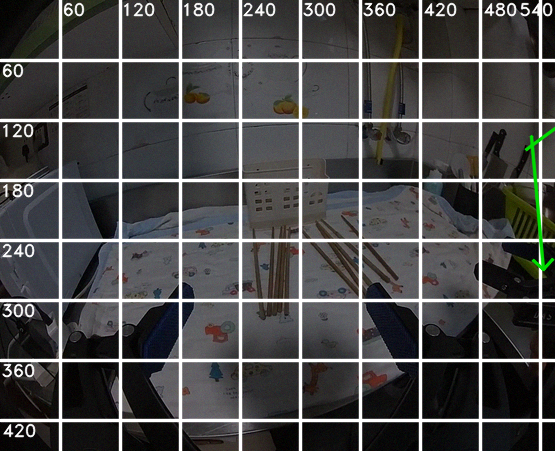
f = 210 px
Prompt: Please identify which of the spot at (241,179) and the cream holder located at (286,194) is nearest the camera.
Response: Pretty sure it's the cream holder located at (286,194).

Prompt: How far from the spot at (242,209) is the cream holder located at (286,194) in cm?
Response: ~15.7 cm

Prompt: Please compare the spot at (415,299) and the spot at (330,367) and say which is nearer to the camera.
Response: The closer one is the spot at (330,367).

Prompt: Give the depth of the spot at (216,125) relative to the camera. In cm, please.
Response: Around 48.2 cm.

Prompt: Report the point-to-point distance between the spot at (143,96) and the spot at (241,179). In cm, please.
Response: Roughly 35.4 cm in a straight line.

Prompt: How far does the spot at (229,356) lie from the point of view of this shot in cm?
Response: 23.4 cm or so.

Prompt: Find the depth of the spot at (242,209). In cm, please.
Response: The camera is 56.5 cm from the spot at (242,209).

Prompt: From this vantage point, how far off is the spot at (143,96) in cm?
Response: It's 38.0 cm away.

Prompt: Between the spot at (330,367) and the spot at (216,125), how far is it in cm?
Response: Best guess: 54.8 cm.

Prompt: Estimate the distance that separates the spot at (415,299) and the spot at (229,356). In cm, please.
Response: Around 30.2 cm.

